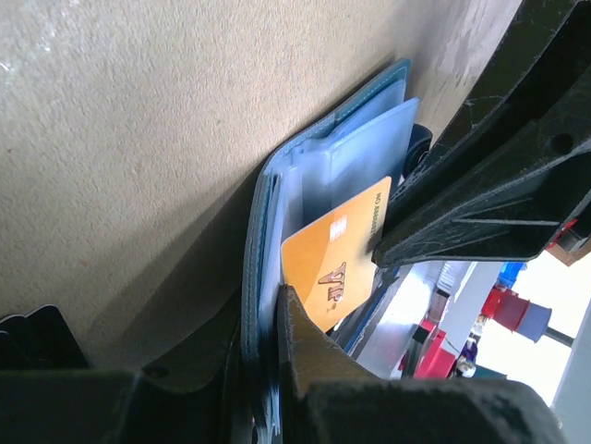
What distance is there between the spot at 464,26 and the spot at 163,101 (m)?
0.239 metres

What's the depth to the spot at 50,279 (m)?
0.082 metres

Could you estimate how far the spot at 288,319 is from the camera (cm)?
10.2 centimetres

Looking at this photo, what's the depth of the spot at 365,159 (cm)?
16.7 centimetres

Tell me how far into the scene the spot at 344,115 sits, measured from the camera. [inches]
6.0 inches

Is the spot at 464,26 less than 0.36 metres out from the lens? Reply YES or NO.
YES

